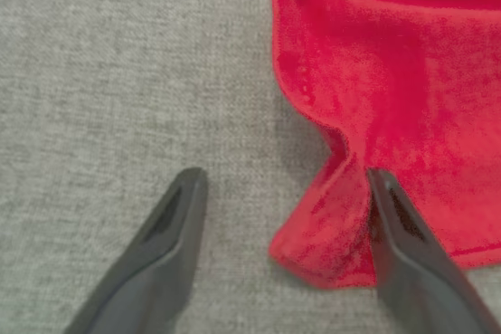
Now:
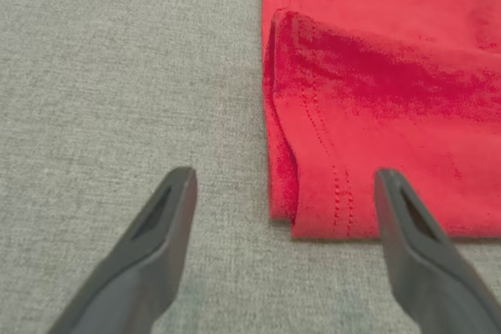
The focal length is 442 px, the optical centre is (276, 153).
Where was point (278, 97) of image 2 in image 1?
moved
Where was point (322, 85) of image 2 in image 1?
moved
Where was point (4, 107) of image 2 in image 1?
out of view
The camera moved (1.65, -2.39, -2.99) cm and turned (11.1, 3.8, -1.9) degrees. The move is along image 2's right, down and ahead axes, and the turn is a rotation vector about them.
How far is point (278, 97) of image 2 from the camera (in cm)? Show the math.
In image 1: it moved, so can't triangulate
Depth by eye ~ 17.0 cm
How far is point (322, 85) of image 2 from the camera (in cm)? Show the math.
In image 1: it moved, so can't triangulate
Depth by eye ~ 17.2 cm
